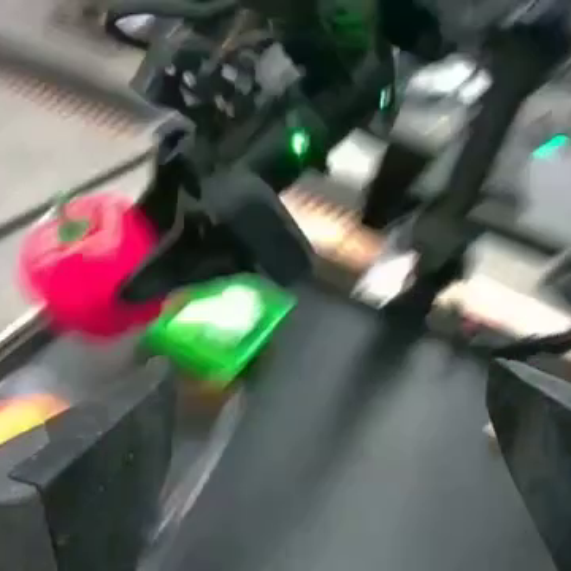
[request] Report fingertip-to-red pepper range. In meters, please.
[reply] 0.206 m.
